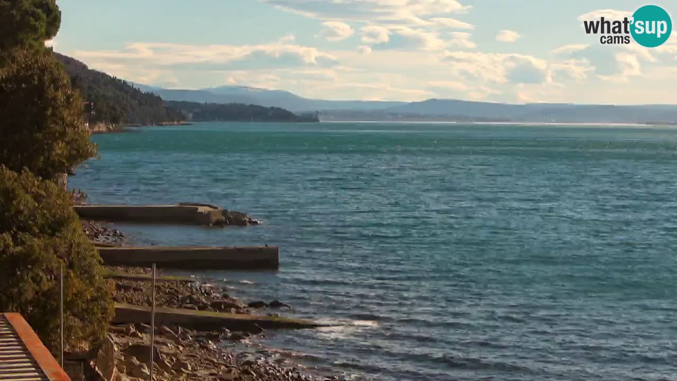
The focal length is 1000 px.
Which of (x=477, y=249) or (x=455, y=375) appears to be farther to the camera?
(x=477, y=249)

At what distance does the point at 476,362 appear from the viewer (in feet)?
80.7

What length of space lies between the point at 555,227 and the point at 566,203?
697 inches

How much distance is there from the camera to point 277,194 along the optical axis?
7825 centimetres

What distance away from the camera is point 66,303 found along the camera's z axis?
17609mm

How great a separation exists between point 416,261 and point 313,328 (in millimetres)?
14553

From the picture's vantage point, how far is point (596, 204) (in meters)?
73.6

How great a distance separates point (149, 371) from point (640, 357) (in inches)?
522

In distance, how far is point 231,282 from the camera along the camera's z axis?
35.6m

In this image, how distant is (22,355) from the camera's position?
41.7 ft

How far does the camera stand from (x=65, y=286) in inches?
691

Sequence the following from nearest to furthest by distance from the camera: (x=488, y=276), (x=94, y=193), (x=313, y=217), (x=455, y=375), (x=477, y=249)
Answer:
(x=455, y=375) < (x=488, y=276) < (x=477, y=249) < (x=313, y=217) < (x=94, y=193)

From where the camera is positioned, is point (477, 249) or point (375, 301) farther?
point (477, 249)

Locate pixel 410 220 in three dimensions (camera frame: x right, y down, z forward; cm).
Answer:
(432, 180, 5997)

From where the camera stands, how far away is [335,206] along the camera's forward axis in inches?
2714

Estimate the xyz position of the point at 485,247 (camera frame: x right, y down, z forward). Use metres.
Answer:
(7.01, 2.71, 47.41)

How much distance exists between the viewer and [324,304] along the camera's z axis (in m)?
31.5

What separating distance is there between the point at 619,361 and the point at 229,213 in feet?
110

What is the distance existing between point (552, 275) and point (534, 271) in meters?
0.94

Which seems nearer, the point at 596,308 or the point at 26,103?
the point at 26,103

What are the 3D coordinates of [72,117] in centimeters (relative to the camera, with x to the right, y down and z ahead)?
(-654, -180, 2447)

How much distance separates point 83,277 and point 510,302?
17745mm

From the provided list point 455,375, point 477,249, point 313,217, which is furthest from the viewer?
point 313,217
